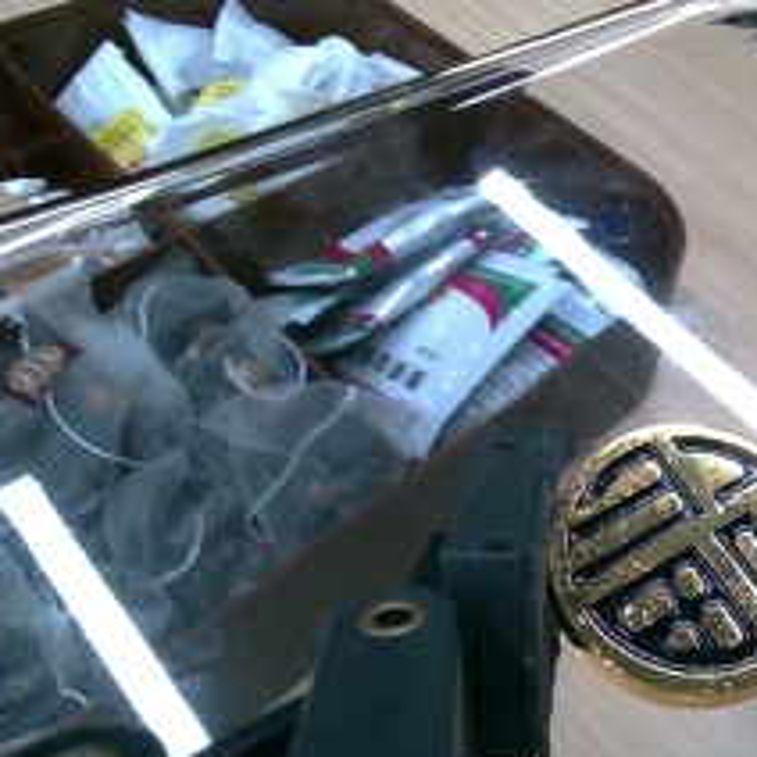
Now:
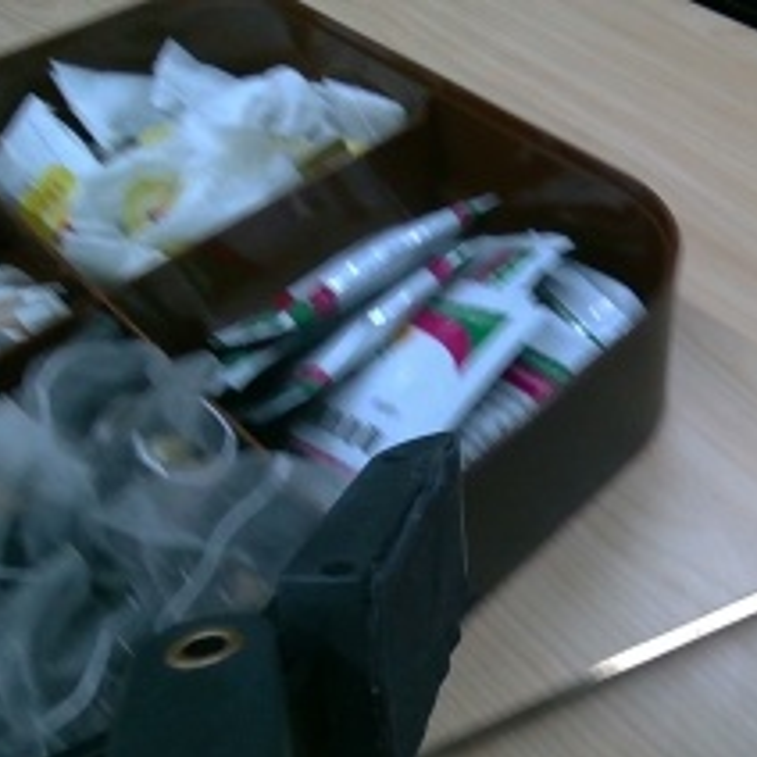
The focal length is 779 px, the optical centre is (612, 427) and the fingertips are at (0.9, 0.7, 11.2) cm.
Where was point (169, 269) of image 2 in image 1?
[235, 214]
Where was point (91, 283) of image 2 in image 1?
[172, 223]
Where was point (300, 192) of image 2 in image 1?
[353, 156]
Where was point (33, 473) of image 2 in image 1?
[138, 381]
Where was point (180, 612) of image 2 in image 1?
[260, 508]
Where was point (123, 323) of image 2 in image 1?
[203, 260]
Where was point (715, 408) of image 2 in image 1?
[696, 377]
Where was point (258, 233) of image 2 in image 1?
[313, 189]
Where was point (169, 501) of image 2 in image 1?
[254, 416]
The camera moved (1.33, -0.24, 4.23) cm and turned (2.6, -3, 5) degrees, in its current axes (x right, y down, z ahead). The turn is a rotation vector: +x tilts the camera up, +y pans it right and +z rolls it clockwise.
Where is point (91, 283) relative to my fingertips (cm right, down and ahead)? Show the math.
Match in image 1: (172, 223)
Lens distortion: small
With the camera's turn undone = (172, 223) rotated by (-2.6, 3, -5) degrees = (214, 301)
Disparity in x = 214 − 91 = 123 px
Pixels from centre = 214 − 612 = -398 px
Depth = (focal length × move right − pixels from centre × move ahead) ÷ disparity = (779 × 1.33 − (-398) × 4.23) ÷ 123 = (1036.07 − (-1683.54)) ÷ 123 = 2719.61 ÷ 123 = 22.1 cm
Right of the camera ≈ -15.0 cm
Down from the camera ≈ -4.1 cm
Offset = (right, down, depth) − fingertips = (-15.0, -4.1, 22.1) − (0.9, 0.7, 11.2) = (-15.9, -4.8, 10.9) cm
Would closing now pinch that exact spot? no
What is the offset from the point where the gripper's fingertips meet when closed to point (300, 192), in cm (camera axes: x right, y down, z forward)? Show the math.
Match in image 1: (353, 156)
Lens distortion: small
With the camera's turn undone = (353, 156) rotated by (-2.6, 3, -5) degrees = (380, 220)
Disparity in x = 380 − 300 = 80 px
Pixels from centre = 380 − 612 = -232 px
Depth = (focal length × move right − pixels from centre × move ahead) ÷ disparity = (779 × 1.33 − (-232) × 4.23) ÷ 80 = (1036.07 − (-981.36)) ÷ 80 = 2017.43 ÷ 80 = 25.2 cm
Right of the camera = (x − centre x) × depth ÷ focal length = (300 − 612) × 25.2 ÷ 779 = -10.1 cm
Down from the camera = (y − centre y) × depth ÷ focal length = (192 − 427) × 25.2 ÷ 779 = -7.6 cm
Offset = (right, down, depth) − fingertips = (-10.1, -7.6, 25.2) − (0.9, 0.7, 11.2) = (-11.0, -8.3, 14.0) cm
Would closing now pinch that exact spot? no
